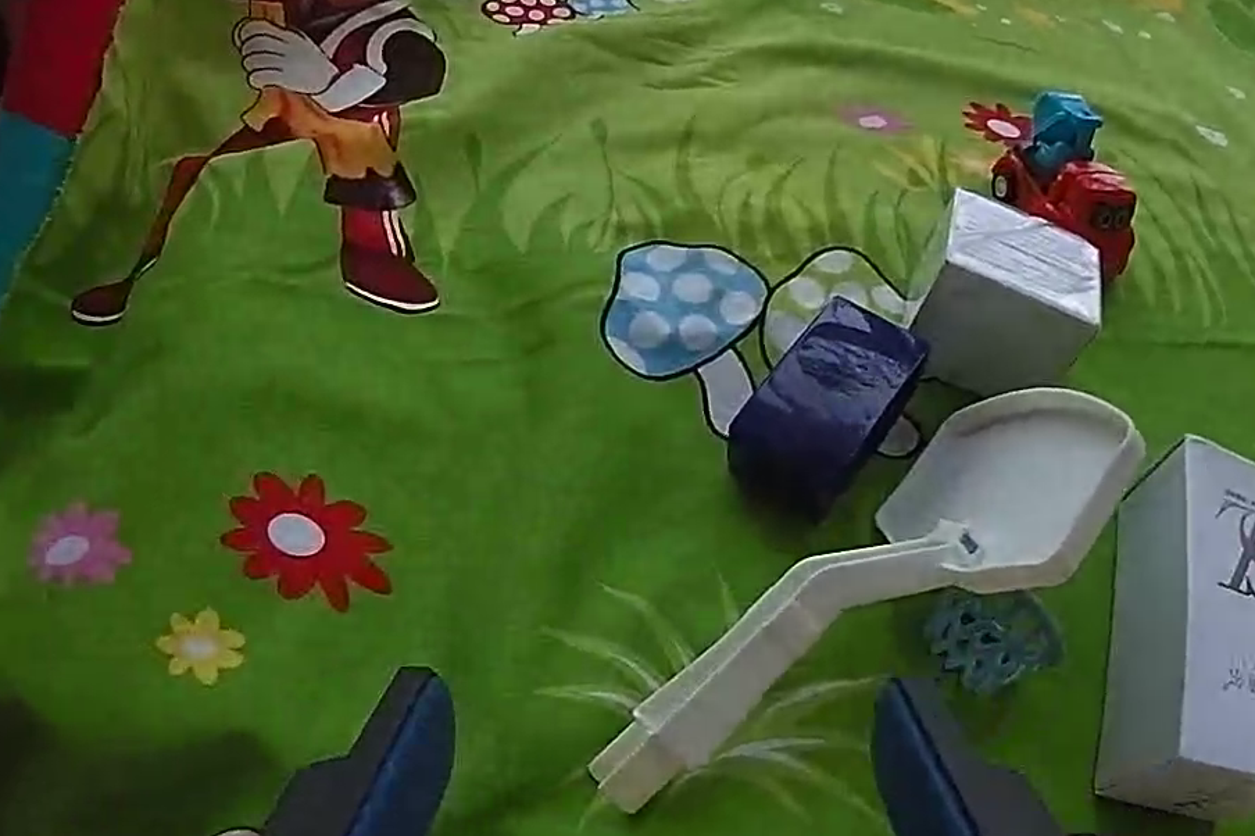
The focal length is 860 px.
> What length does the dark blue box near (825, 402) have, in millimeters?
It's about 53 millimeters long.
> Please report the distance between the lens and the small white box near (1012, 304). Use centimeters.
19.5 centimeters.
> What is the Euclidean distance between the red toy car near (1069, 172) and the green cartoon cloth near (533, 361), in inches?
Around 6.9 inches, point to point.
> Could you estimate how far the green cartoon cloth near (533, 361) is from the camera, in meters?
0.208 meters or so.
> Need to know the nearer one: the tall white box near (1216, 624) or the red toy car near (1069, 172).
I'd say the tall white box.
